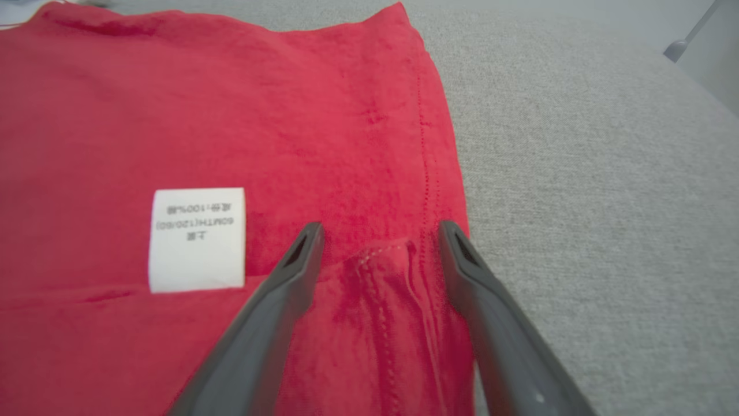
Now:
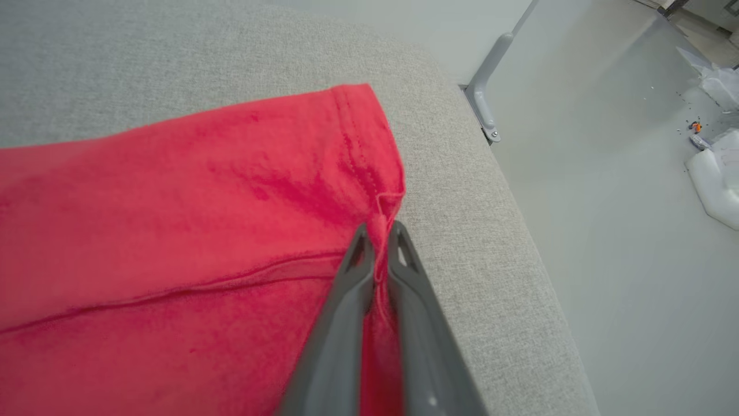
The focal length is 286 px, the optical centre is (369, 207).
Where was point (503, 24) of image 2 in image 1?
[680, 29]
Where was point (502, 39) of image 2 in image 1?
[674, 46]
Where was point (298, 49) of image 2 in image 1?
[534, 24]
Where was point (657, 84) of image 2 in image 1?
out of view
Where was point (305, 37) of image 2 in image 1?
[533, 16]
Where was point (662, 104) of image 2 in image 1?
out of view
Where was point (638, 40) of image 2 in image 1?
out of view
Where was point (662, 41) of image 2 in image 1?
out of view
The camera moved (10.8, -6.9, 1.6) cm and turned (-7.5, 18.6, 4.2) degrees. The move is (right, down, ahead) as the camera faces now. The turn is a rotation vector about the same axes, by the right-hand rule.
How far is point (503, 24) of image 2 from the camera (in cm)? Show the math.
Match in image 1: (680, 29)
Lens distortion: too large to triangulate
Depth by eye ≈ 66.1 cm
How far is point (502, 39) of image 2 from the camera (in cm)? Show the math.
Match in image 1: (674, 46)
Lens distortion: too large to triangulate
Depth by eye ≈ 68.4 cm
